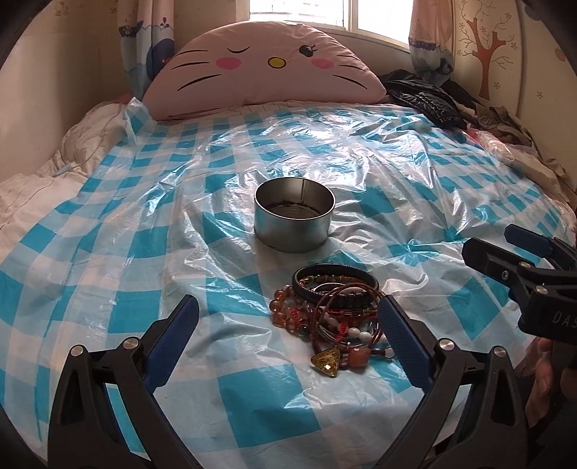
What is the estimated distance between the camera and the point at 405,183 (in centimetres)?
33.0

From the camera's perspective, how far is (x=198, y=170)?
1.307ft

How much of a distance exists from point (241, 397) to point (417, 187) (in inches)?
15.00

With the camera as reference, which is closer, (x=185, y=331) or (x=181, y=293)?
(x=185, y=331)

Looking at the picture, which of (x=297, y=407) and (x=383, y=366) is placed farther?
(x=383, y=366)

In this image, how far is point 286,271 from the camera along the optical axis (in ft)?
0.768

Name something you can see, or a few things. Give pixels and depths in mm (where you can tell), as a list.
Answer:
- blue-and-white checkered plastic sheet [144, 201]: 313 mm
- pink cat-face cushion [260, 68]: 705 mm
- round open metal tin [294, 214]
- white quilt [36, 188]

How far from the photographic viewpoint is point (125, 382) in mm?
42

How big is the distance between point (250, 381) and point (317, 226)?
0.173 metres

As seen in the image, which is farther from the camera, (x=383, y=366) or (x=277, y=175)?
(x=277, y=175)

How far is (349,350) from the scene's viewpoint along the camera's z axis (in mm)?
146

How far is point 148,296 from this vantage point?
0.636 ft

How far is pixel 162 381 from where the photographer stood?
6.1 centimetres

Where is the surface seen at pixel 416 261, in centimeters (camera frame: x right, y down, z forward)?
(15.2, 3.1, 22.8)

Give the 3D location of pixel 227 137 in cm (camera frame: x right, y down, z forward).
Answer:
(-17.0, -28.1, 58.1)

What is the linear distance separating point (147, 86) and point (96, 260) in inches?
33.49

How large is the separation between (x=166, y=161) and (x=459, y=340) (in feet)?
2.050

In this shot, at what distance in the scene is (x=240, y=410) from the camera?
0.358ft
